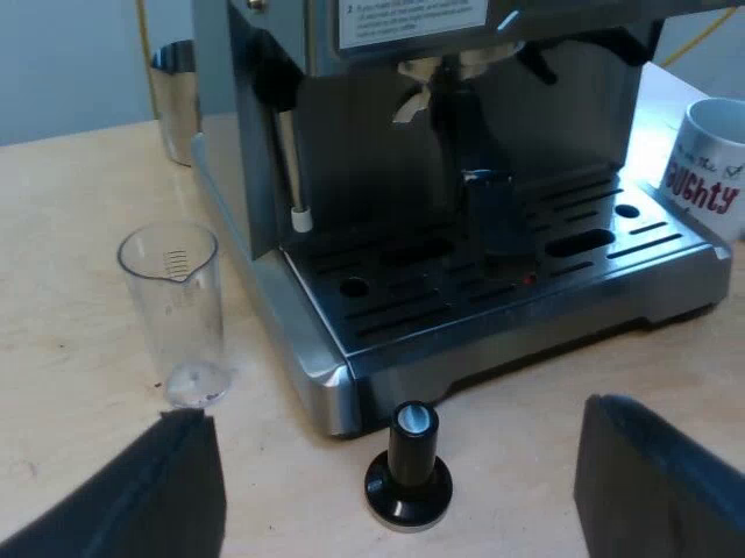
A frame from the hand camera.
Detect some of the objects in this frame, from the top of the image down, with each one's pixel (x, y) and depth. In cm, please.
- white mug: [704, 174]; 55.9 cm
- silver espresso machine: [412, 199]; 50.4 cm
- clear measuring cup: [171, 270]; 41.2 cm
- black coffee tamper: [408, 487]; 38.3 cm

